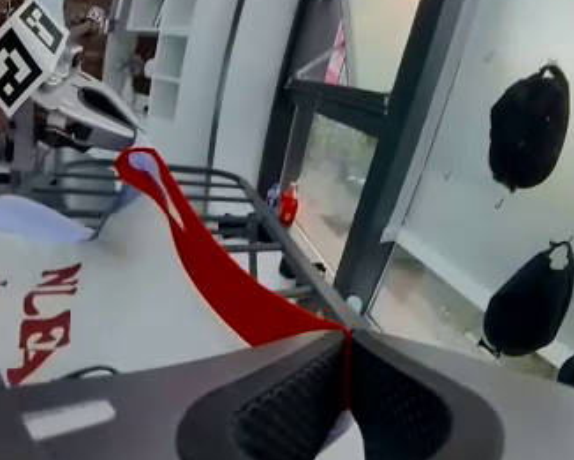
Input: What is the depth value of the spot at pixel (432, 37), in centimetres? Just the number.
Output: 44
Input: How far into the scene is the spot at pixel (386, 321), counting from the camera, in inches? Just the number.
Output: 32
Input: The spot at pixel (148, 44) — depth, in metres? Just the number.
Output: 1.66
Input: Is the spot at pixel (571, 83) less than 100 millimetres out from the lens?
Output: No
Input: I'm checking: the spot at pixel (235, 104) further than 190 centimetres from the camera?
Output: No
